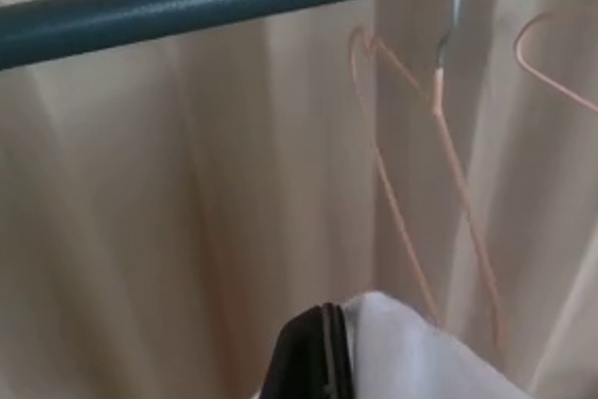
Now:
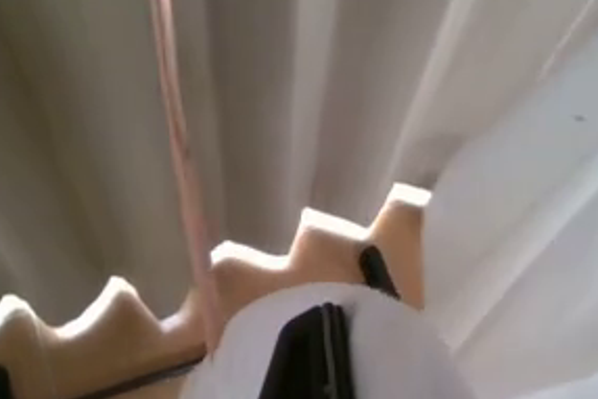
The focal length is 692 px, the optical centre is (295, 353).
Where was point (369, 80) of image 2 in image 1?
[507, 319]
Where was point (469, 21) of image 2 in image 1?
[597, 269]
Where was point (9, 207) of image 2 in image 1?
out of view
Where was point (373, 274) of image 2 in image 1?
out of view
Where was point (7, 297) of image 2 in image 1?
out of view
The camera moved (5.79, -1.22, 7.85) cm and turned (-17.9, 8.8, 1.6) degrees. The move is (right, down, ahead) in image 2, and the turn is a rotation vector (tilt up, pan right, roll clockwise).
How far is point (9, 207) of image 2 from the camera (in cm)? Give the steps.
Same point in image 1: out of view, so can't triangulate
Estimated depth ≈ 92.2 cm
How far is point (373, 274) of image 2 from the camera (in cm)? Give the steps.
Same point in image 1: out of view, so can't triangulate
Estimated depth ≈ 136.3 cm
